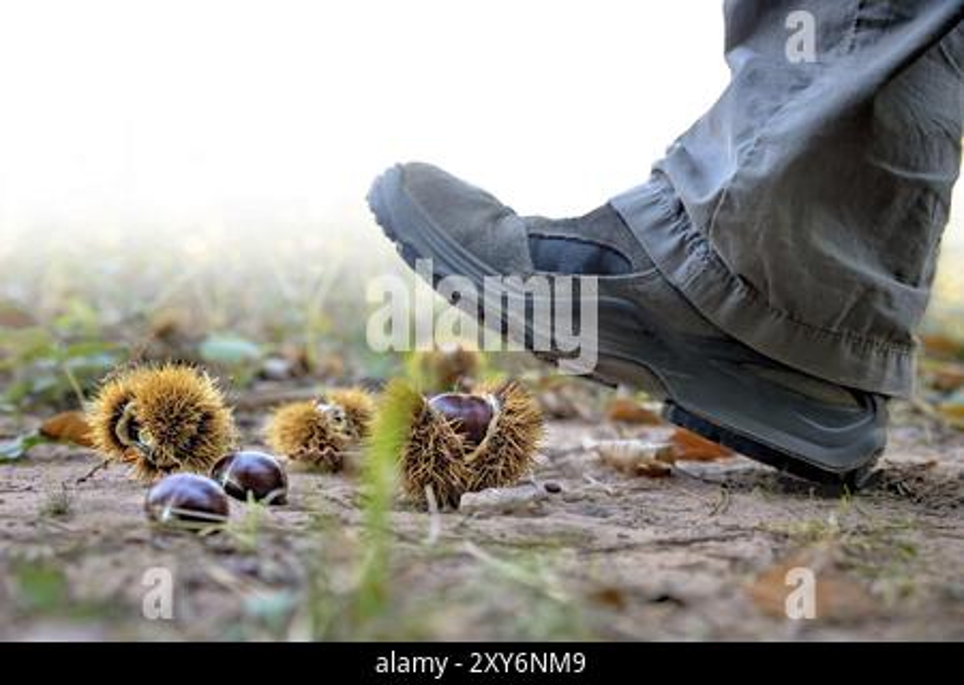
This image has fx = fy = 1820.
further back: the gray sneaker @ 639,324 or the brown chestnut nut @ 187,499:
the gray sneaker
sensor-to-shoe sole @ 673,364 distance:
96.6 cm
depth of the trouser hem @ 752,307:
93.7 cm
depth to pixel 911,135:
90.5 cm
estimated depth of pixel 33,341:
125.5 cm
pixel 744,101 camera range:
92.8 cm
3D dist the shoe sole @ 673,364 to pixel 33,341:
50.2 cm
